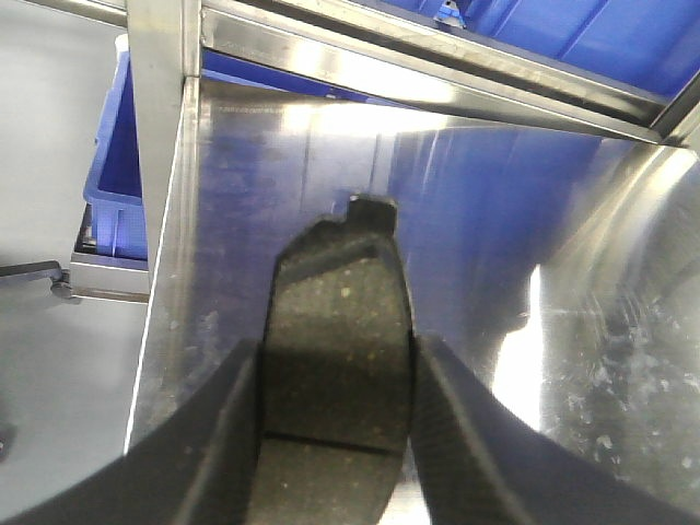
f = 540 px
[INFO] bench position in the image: (514, 218)
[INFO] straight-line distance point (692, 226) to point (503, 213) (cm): 22.7
